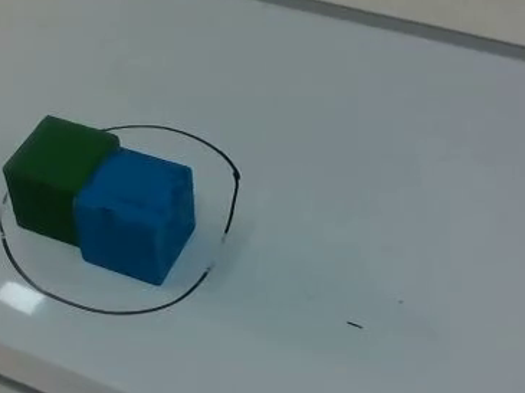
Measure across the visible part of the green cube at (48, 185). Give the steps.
True size ≈ 6.7 cm
Endpoints: (30, 230), (75, 124)
Apparent size = √((75 − 30)² + (230 − 124)²) = 115 px
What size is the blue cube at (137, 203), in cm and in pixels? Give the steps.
True size ≈ 6.8 cm
Endpoints: (115, 271), (153, 157)
Apparent size = √((153 − 115)² + (271 − 157)²) = 120 px
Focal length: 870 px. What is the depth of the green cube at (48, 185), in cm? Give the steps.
Distance = focal length × true size / apparent size = 870 × 6.7 / 115 = 50.7 cm
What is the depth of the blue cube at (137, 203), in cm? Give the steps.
Distance = focal length × true size / apparent size = 870 × 6.8 / 120 = 49.3 cm
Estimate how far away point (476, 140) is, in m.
0.561
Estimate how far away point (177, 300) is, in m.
0.485
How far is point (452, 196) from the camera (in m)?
0.529
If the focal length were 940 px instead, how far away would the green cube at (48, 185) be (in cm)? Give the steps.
Distance = focal length × true size / apparent size = 940 × 6.7 / 115 = 54.8 cm
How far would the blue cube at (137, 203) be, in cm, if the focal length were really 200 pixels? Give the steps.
Distance = focal length × true size / apparent size = 200 × 6.8 / 120 = 11.3 cm
